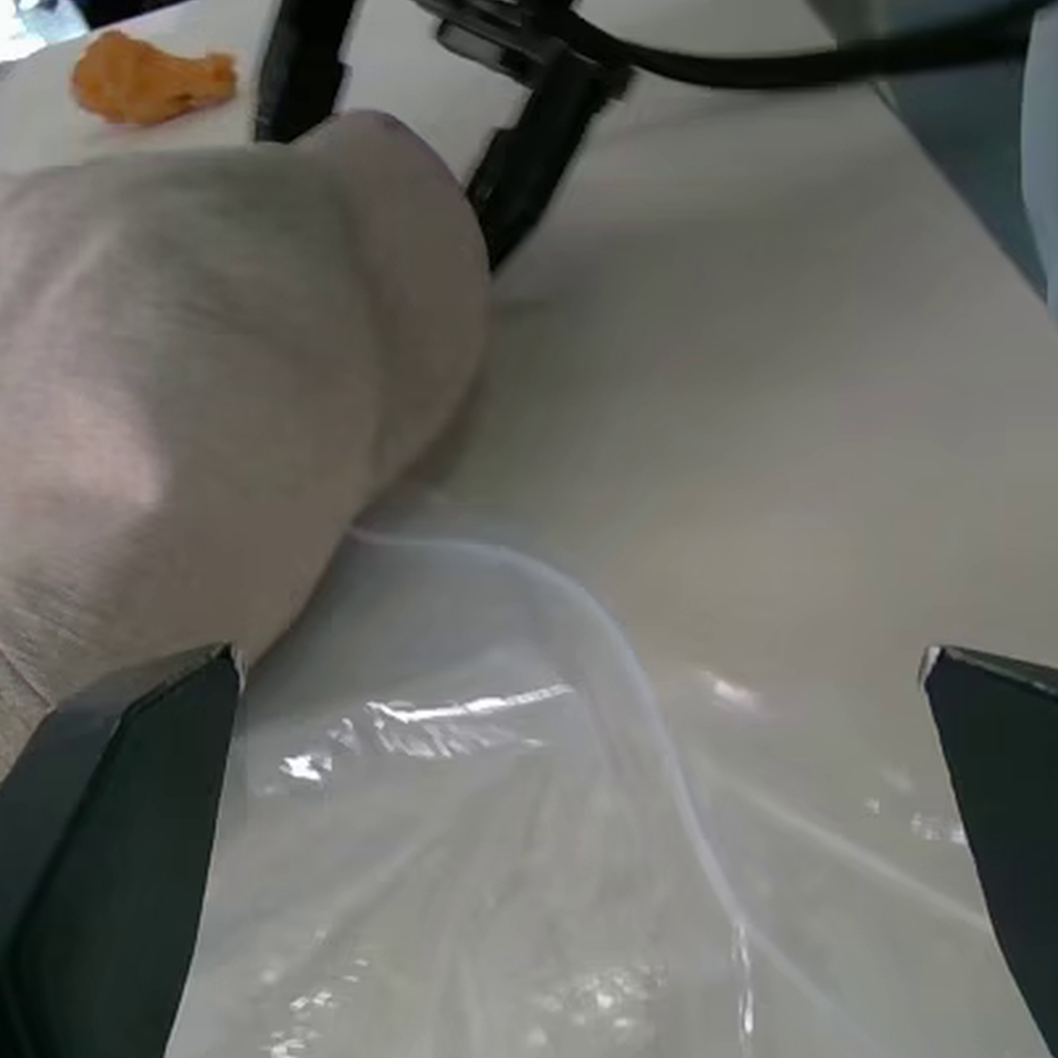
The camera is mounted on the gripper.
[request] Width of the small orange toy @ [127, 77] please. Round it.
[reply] Measured across, the small orange toy @ [127, 77] comes to 3 cm.
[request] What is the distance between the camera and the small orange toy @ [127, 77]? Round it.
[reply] Measured from the camera, the small orange toy @ [127, 77] is 40 cm away.
